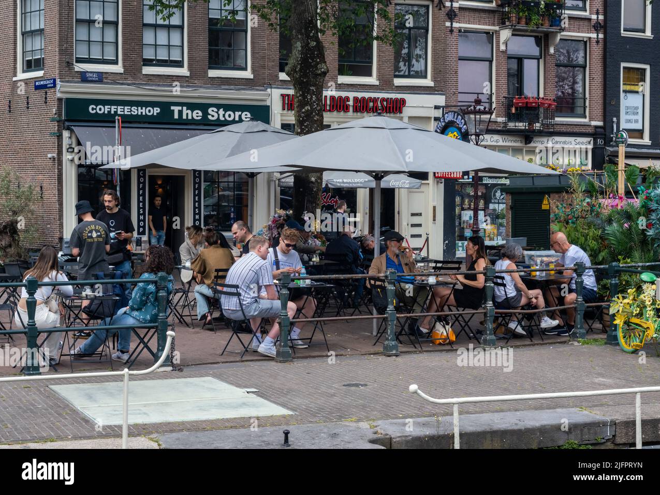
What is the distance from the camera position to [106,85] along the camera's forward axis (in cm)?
2111

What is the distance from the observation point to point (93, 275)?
11633mm

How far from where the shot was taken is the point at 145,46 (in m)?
21.9

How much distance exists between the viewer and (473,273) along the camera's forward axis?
11.1m

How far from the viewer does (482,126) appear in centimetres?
2680

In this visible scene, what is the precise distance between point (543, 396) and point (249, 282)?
5109 mm

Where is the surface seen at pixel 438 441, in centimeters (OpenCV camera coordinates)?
(84, 151, 713)

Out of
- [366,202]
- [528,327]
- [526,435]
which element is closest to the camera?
[526,435]

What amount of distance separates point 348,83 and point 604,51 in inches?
378

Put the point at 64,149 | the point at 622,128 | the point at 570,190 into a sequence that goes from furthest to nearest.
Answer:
the point at 622,128, the point at 64,149, the point at 570,190

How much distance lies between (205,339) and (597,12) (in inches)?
840

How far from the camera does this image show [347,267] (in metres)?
13.4

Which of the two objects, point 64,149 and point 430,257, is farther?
point 430,257

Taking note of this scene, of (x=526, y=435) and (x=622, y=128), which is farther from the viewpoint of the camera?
(x=622, y=128)

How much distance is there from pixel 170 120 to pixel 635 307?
1376cm

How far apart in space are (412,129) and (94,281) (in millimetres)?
5071

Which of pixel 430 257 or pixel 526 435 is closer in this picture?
pixel 526 435

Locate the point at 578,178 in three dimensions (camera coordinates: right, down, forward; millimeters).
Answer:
(5022, -1394, 18456)

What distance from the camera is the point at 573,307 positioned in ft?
39.7

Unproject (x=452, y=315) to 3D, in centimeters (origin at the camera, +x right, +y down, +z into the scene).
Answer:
(161, 90, 1206)

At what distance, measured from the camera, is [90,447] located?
6497 millimetres

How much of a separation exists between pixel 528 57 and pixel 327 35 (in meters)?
7.46

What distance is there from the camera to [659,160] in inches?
1172
